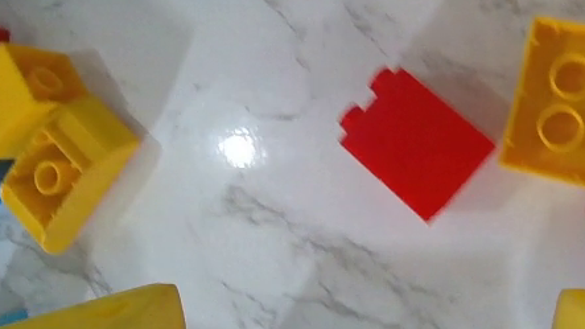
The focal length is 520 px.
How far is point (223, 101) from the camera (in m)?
0.214
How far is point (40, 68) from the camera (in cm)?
21.7
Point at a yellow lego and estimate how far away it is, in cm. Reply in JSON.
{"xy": [567, 103], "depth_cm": 15.9}
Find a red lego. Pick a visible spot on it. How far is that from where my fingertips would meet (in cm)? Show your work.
Where the fingertips would meet: at (368, 314), depth ≈ 9.3 cm
Red lego: at (417, 142), depth ≈ 16.0 cm
Ahead = object depth - fingertip depth = 16.0 - 9.3 = 6.7 cm
Right of the fingertips ≈ 1.5 cm
Down from the fingertips ≈ -2.7 cm
Distance = sqrt(ahead^2 + right^2 + down^2) = sqrt(6.7^2 + 1.5^2 + (-2.7)^2) = 7.4 cm
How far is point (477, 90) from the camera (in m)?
0.186
